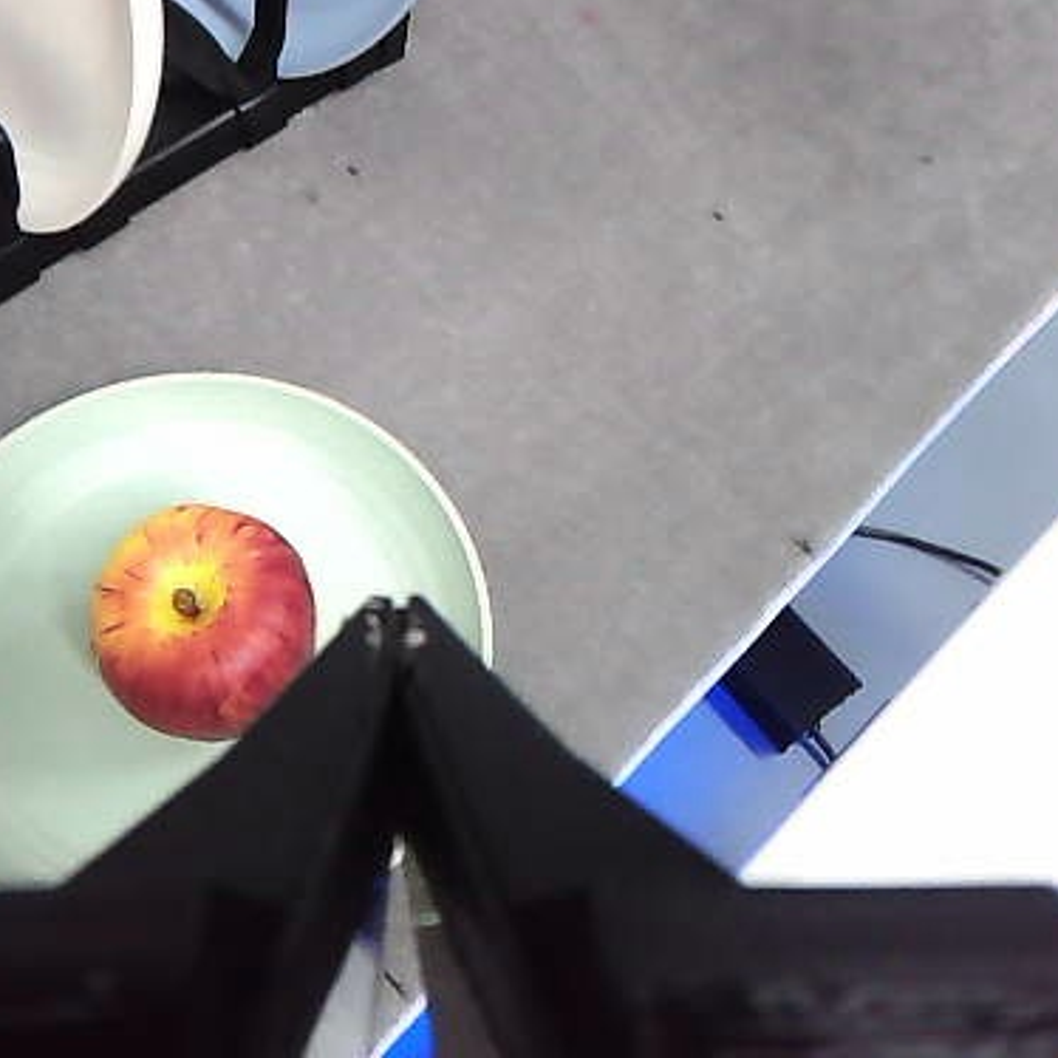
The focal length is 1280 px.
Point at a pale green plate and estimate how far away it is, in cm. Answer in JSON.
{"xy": [24, 768], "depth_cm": 41.7}
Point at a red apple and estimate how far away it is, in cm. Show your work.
Pixel: (199, 603)
Edges: (120, 698), (280, 538)
Size in the image = sqrt((280 - 120)^2 + (698 - 538)^2) = 226 px
Physical size ≈ 6.9 cm
Distance = focal length * physical size / size in the image = 1280 * 6.9 / 226 = 39.1 cm
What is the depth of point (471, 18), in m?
0.63
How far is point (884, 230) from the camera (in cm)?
57.9
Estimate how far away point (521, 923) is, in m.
0.07
